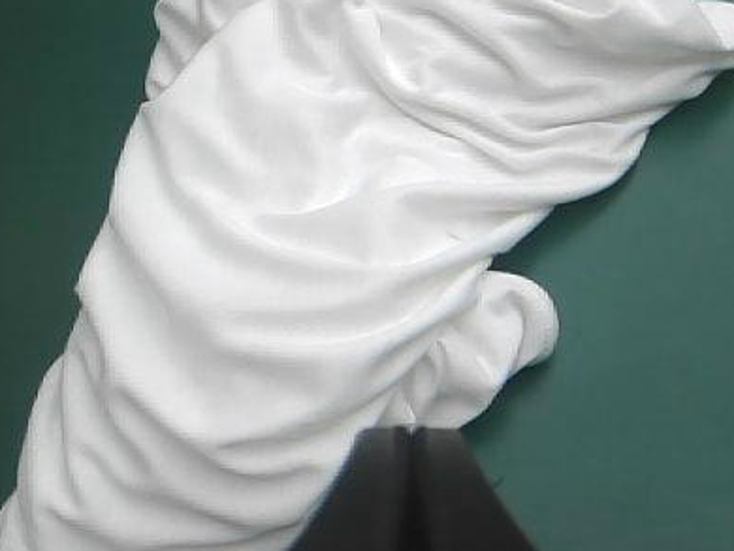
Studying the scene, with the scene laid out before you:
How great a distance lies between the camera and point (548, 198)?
35.6 cm

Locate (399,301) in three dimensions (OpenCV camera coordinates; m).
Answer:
(0.011, 0.009, 0.316)

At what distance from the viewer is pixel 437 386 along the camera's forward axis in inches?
12.70

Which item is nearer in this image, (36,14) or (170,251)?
(170,251)

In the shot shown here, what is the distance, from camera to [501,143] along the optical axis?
37.4cm

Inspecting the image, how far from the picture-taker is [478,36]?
0.373 m

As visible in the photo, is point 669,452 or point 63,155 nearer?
point 669,452

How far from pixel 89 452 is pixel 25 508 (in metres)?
0.031

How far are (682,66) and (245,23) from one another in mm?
178

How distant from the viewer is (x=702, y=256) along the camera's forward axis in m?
0.356

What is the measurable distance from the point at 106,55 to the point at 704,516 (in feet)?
1.066

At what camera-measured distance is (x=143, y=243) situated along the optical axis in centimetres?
32.5

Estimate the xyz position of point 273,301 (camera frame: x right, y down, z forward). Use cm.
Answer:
(-3.1, 0.9, 31.2)

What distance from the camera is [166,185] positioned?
34.1 cm

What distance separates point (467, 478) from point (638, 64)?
1.015 feet

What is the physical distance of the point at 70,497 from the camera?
12.66 inches

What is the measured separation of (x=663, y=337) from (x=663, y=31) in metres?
0.121

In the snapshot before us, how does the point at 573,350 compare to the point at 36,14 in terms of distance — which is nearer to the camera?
the point at 573,350

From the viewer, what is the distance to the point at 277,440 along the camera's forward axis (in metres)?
0.307

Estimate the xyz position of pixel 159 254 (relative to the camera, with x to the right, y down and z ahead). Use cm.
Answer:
(-7.1, -0.7, 32.2)
